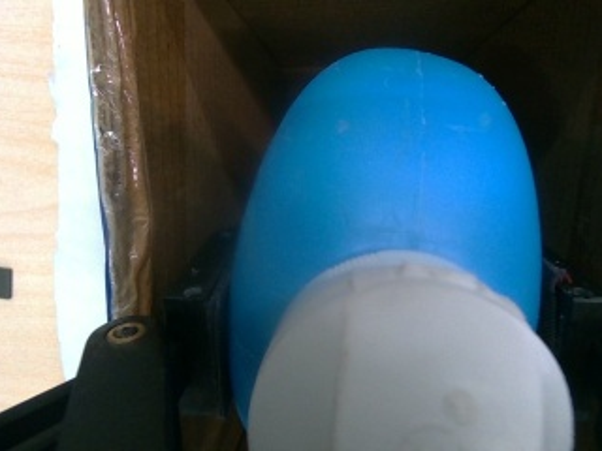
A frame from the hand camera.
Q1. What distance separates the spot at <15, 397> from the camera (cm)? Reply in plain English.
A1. About 29.5 cm.

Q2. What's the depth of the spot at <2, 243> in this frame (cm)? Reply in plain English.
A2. Close to 27.9 cm.

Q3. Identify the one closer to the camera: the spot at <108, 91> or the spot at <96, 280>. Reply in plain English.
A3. The spot at <108, 91> is closer to the camera.

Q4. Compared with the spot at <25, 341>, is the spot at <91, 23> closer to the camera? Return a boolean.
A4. true

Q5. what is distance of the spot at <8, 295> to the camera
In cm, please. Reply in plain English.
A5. It's roughly 28.3 cm from the lens.

